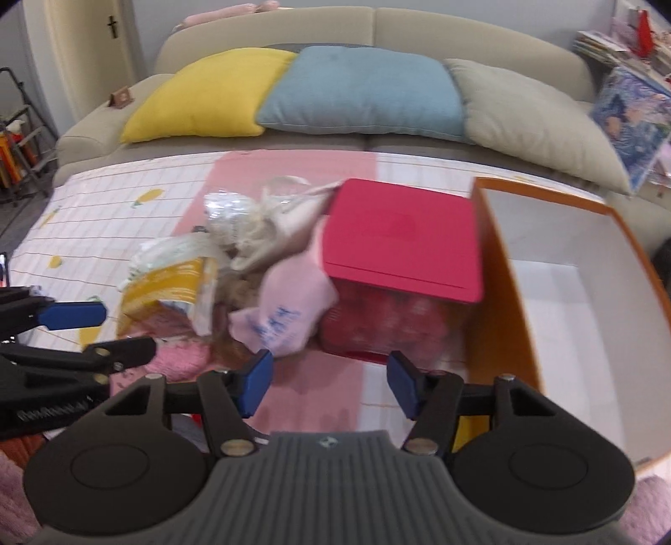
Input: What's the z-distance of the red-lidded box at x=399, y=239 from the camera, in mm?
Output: It's roughly 225 millimetres from the lens.
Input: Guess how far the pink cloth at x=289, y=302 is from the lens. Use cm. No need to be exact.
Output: I'd estimate 20 centimetres.
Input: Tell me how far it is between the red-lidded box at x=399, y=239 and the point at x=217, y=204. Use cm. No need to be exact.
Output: Straight line: 17 centimetres.
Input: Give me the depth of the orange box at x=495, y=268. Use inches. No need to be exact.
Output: I'd estimate 9 inches.
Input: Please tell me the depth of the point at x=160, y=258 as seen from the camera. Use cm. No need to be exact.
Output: Depth: 28 centimetres.
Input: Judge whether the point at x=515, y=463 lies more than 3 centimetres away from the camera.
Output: Yes.
